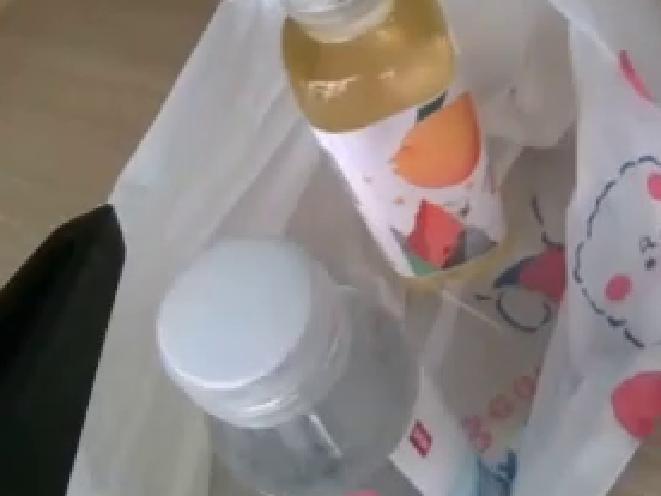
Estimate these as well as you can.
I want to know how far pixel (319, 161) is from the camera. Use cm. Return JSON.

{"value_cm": 37.3}

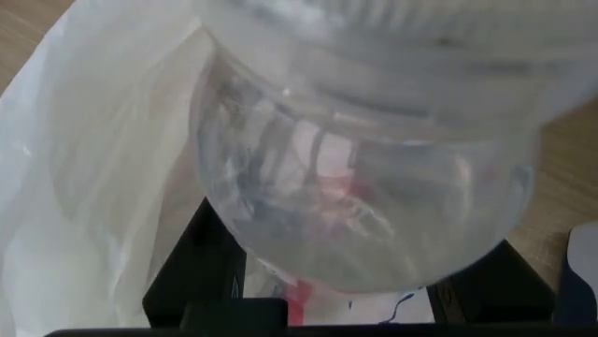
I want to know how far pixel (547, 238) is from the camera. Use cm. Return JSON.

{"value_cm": 17.9}

